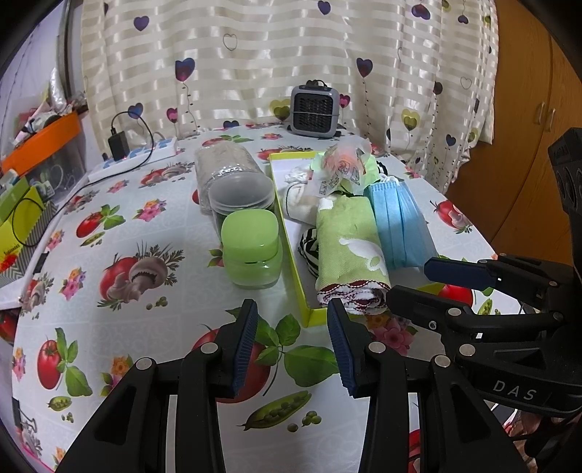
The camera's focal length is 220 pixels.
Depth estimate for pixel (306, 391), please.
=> I'd estimate 0.145 metres.
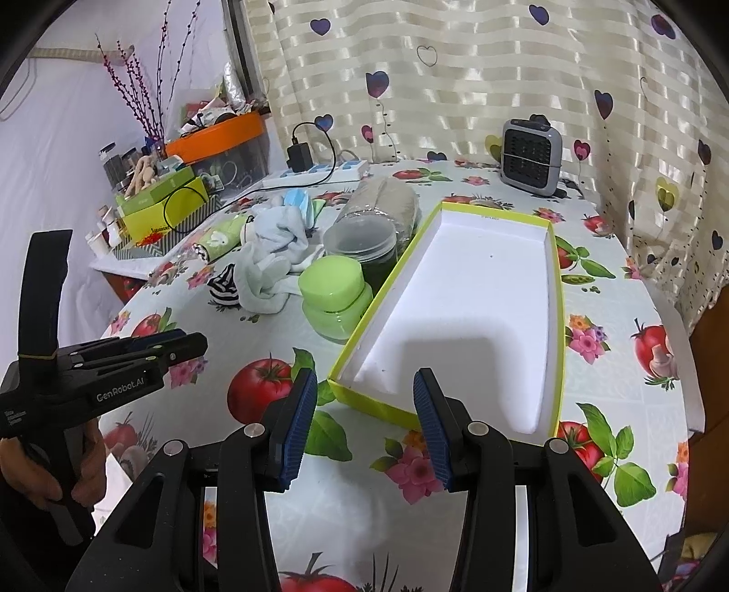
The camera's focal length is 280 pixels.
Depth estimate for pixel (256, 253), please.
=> I'd estimate 0.281 metres.
